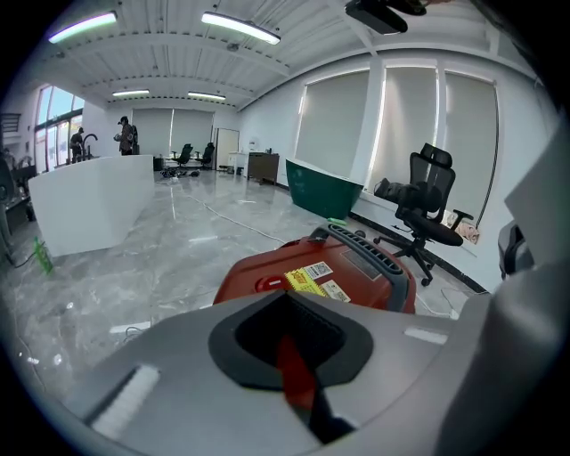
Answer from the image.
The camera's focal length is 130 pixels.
* **estimated depth of the switch near (267, 284) (m):** 0.13
* **distance from camera to the spot at (298, 108) (m):** 2.46
* **distance to the spot at (234, 206) minus distance to the spot at (266, 284) (m):** 1.41
* **depth to the spot at (302, 114) (m):** 2.49
* **closer one (the spot at (395, 302), the spot at (313, 192)):** spot at (395, 302)
* **the spot at (257, 103) depth (m):** 3.66
* **d(the spot at (313, 192), the spot at (266, 284)) (m):** 1.68
